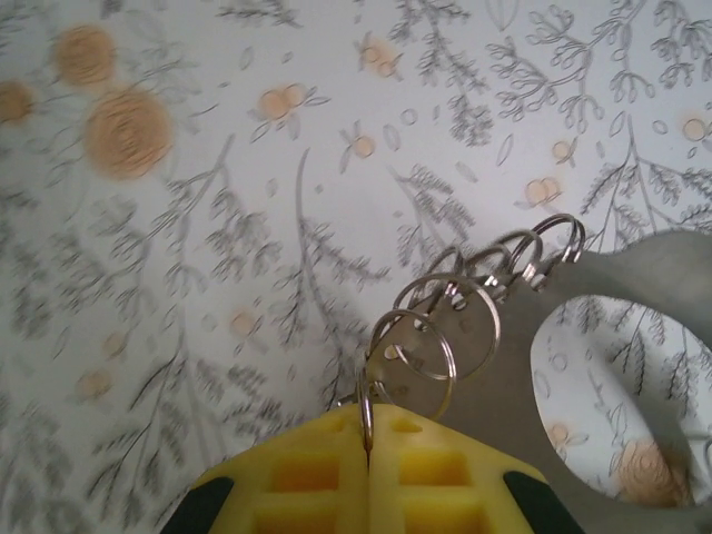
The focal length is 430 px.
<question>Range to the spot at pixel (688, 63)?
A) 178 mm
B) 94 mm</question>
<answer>A) 178 mm</answer>
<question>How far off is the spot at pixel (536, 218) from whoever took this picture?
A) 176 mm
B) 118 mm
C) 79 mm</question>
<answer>A) 176 mm</answer>
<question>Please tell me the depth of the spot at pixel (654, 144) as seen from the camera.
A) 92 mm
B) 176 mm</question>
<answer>B) 176 mm</answer>
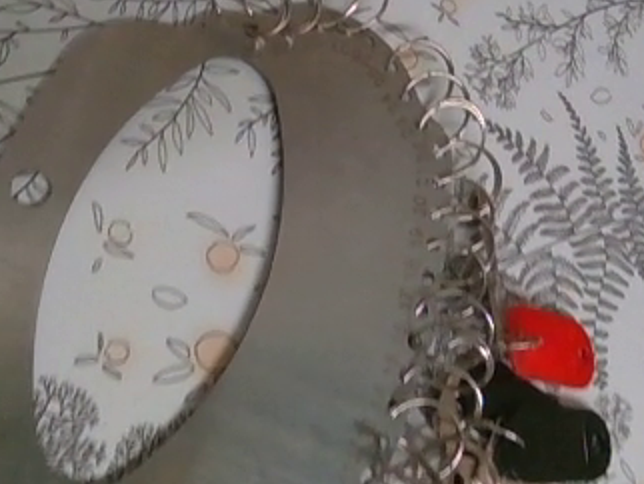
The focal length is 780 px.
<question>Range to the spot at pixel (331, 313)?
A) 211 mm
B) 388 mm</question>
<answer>A) 211 mm</answer>
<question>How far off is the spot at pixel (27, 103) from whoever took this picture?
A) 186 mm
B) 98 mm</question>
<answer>A) 186 mm</answer>
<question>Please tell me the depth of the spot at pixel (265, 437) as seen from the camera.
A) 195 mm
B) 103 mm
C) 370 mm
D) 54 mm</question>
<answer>A) 195 mm</answer>
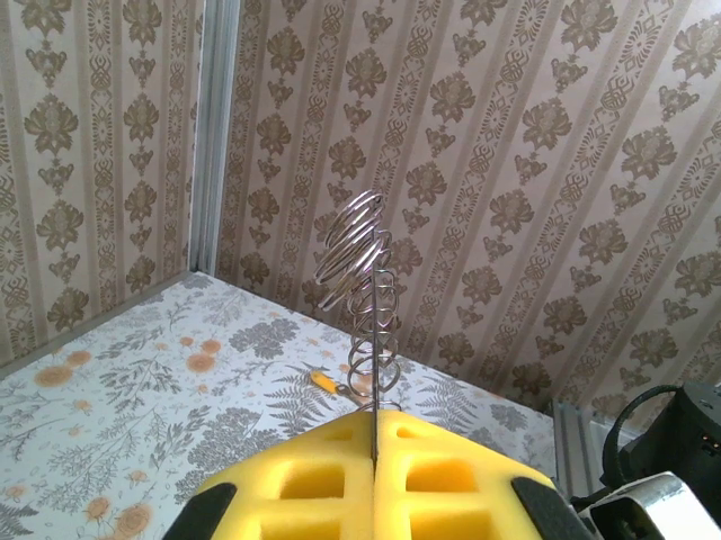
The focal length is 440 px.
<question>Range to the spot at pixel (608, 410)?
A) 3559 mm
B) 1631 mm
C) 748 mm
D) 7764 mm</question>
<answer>C) 748 mm</answer>
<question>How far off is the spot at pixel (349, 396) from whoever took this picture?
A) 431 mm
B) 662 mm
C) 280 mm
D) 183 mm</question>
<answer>B) 662 mm</answer>
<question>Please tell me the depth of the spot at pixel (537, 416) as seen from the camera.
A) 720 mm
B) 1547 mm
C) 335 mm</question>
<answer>A) 720 mm</answer>
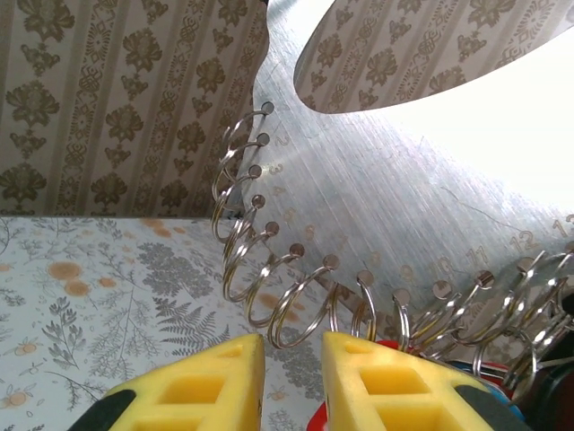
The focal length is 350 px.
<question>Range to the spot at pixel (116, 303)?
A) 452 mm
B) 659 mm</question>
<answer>A) 452 mm</answer>
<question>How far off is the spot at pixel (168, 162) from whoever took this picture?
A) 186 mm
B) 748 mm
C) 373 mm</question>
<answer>B) 748 mm</answer>
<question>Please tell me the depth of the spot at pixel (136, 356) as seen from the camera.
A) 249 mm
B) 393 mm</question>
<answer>B) 393 mm</answer>
